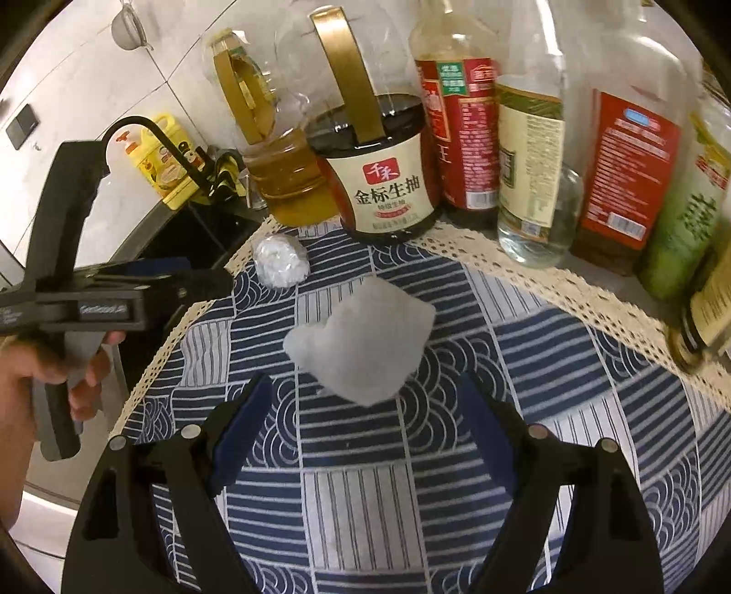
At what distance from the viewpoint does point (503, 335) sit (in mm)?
174

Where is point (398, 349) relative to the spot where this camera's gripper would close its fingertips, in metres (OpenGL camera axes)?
(0.019, 0.011, -0.026)

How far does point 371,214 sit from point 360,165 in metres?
0.05

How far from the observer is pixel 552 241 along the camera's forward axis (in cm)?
16.1

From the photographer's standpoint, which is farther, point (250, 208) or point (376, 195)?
point (250, 208)

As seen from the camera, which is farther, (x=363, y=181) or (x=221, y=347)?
(x=221, y=347)

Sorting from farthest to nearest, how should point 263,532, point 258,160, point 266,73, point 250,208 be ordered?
1. point 250,208
2. point 258,160
3. point 266,73
4. point 263,532

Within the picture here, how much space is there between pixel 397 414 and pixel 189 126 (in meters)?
0.81

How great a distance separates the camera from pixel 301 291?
0.26 meters

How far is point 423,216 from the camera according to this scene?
0.23 m

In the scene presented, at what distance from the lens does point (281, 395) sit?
0.20 meters

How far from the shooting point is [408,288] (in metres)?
0.22

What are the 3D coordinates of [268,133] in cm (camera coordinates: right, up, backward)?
(-8.8, 15.9, -21.8)

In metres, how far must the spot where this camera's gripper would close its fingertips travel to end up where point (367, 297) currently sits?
0.05

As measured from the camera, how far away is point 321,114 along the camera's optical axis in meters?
0.21

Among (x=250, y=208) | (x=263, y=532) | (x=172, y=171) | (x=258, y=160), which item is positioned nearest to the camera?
(x=263, y=532)

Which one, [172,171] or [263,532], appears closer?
[263,532]

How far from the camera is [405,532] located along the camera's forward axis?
0.12m

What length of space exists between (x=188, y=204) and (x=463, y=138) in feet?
2.14

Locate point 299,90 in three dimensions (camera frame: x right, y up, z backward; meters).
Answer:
(-0.059, 0.200, -0.203)

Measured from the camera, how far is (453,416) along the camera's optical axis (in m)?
0.16

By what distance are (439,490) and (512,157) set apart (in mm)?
202

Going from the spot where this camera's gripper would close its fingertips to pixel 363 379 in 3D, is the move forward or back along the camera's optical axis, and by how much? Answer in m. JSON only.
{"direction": "forward", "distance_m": 0.027}

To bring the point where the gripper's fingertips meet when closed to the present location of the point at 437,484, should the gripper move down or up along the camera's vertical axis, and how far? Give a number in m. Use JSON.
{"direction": "down", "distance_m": 0.070}

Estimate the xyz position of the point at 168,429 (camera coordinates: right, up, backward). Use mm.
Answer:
(-194, -126, -211)

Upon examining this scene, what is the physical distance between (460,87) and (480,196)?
3.63 inches

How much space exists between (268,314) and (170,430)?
6.35 inches
